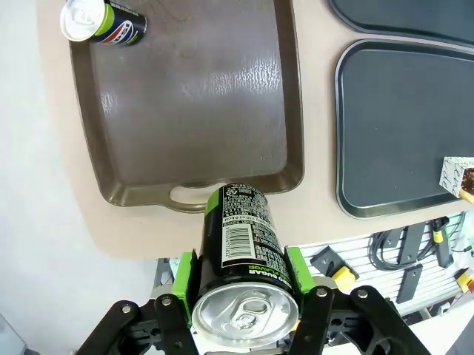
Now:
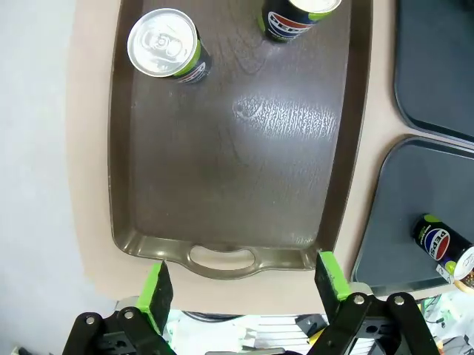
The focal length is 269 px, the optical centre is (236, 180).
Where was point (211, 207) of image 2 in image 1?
[179, 147]
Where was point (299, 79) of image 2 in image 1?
[228, 13]
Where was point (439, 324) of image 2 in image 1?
[468, 253]
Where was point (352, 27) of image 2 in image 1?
out of view
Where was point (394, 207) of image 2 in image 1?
[365, 116]
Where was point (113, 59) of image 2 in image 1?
[70, 44]
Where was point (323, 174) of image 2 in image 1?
[275, 94]
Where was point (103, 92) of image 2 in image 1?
[71, 73]
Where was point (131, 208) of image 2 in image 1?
[113, 165]
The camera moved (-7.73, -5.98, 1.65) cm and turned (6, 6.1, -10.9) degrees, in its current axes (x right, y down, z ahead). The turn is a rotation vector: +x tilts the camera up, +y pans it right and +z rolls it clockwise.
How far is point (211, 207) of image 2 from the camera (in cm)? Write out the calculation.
Same point in image 1: (179, 147)
Lens distortion: small
With the camera's turn undone = (179, 147) rotated by (-6, -6.1, 10.9) degrees = (154, 162)
Shift in x = 154 - 211 = -57 px
Pixels from centre = 154 - 236 = -82 px
Depth = (focal length × move right - pixels from centre × move ahead) / shift = (269 × (-7.73) - (-82) × 1.65) / (-57) = (-2079.37 - (-135.3)) / (-57) = -1944.07 / (-57) = 34.1 cm
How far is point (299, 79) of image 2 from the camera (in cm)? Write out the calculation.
Same point in image 1: (228, 13)
Lens distortion: too large to triangulate
Depth by eye ≈ 28.8 cm
